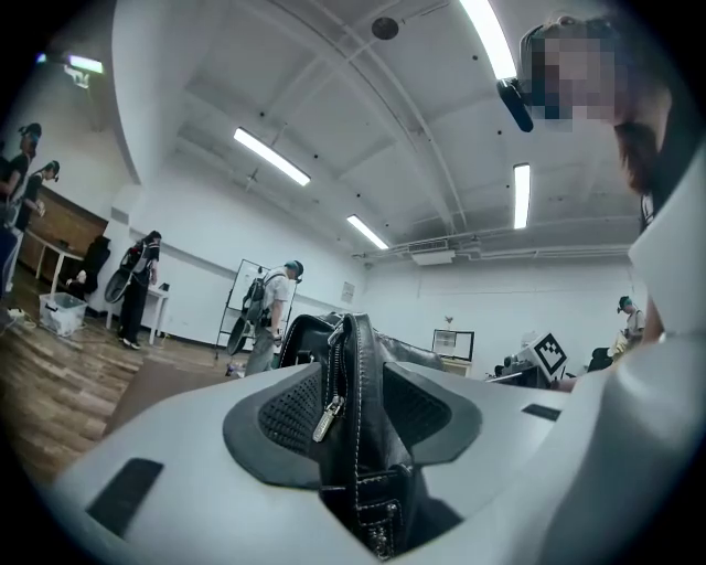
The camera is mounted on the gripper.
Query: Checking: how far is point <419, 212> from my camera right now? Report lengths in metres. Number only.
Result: 3.20
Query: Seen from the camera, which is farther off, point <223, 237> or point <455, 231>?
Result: point <455, 231>
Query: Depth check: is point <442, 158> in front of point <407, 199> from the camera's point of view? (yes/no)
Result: yes
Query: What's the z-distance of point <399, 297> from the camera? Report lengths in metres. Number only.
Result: 4.37
